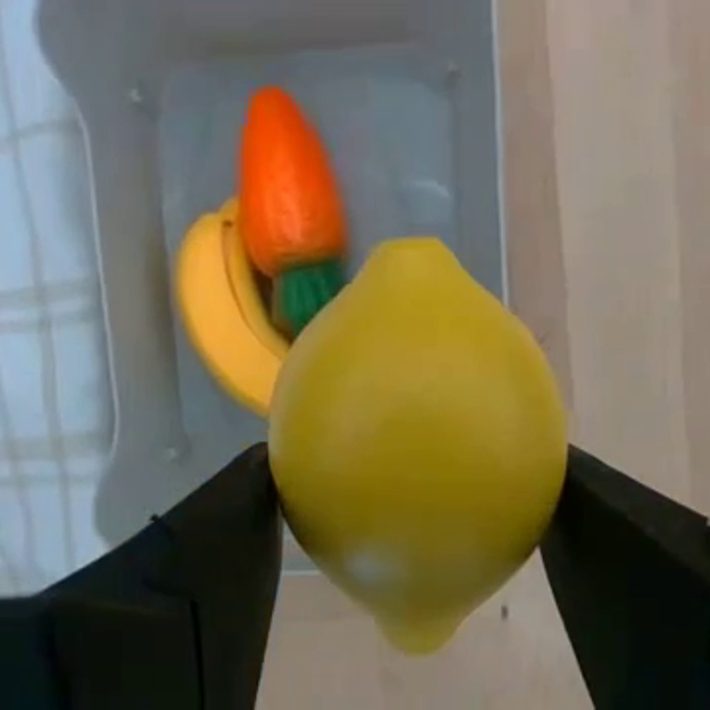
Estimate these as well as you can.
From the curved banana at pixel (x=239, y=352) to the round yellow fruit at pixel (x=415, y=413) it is 15.9 centimetres.
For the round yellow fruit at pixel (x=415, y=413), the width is 4.2 centimetres.
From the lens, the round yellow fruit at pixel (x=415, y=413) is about 7.7 centimetres away.
